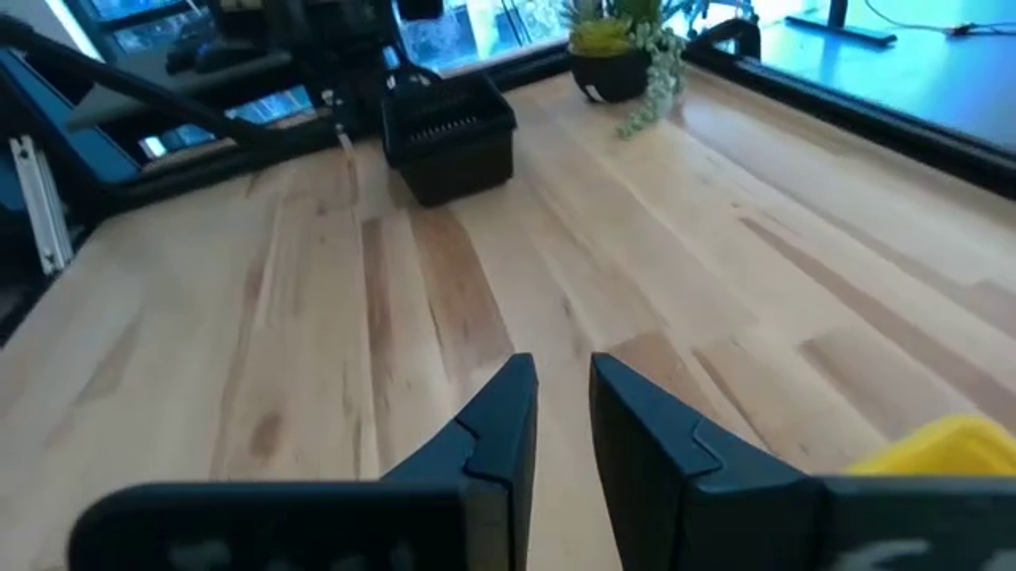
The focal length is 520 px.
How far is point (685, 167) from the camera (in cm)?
41.6
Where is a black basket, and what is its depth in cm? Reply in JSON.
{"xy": [467, 137], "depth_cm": 42.5}
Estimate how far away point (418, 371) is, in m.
0.306
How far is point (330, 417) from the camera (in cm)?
29.2
